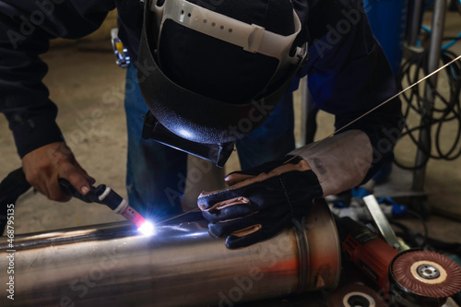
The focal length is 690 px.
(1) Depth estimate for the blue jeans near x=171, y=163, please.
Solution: 1.457 m
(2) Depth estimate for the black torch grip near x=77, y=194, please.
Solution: 1.194 m
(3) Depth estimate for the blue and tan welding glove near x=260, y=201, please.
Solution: 1.056 m
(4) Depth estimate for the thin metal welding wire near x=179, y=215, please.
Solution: 1.134 m
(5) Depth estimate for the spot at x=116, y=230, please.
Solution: 1.077 m
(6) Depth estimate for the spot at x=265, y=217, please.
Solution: 1.055 m
